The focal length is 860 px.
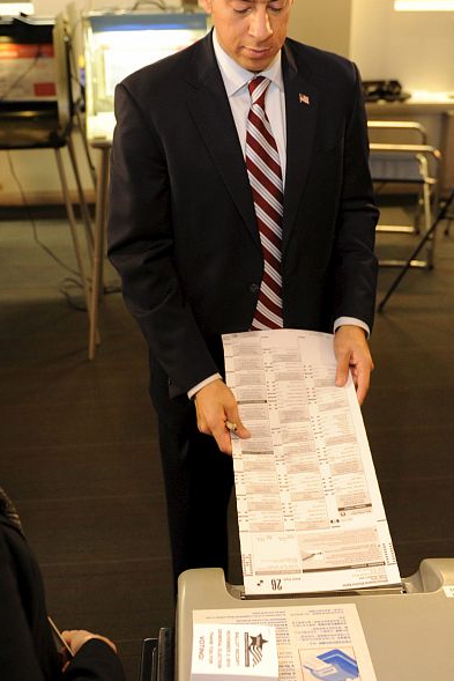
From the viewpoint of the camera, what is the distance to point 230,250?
1.52m

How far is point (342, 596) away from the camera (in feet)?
3.60

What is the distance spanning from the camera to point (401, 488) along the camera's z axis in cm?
271

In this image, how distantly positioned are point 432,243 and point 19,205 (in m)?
2.58

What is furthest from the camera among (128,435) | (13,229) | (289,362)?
(13,229)

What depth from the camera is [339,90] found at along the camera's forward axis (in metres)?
1.57

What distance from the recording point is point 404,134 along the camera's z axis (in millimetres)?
5385

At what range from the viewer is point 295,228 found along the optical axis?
1.53 meters

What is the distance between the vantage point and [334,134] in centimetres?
155

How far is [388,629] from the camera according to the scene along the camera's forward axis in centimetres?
103

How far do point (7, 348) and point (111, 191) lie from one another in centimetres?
233

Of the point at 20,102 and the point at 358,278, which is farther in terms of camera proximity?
the point at 20,102

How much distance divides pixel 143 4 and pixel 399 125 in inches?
64.7

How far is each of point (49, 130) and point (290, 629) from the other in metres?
3.04

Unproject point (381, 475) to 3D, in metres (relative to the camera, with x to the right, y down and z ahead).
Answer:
(0.50, 0.44, 2.78)

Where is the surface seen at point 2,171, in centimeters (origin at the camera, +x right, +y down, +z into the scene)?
(-138, -103, 532)

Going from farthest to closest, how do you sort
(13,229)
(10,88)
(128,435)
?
(13,229), (10,88), (128,435)

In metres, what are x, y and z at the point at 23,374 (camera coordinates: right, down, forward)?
(-0.82, 0.14, 3.48)

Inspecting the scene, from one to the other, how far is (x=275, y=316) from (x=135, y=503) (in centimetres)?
123

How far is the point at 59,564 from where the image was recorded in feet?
7.81

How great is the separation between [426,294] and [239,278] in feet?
9.30

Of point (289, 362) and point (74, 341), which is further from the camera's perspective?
point (74, 341)
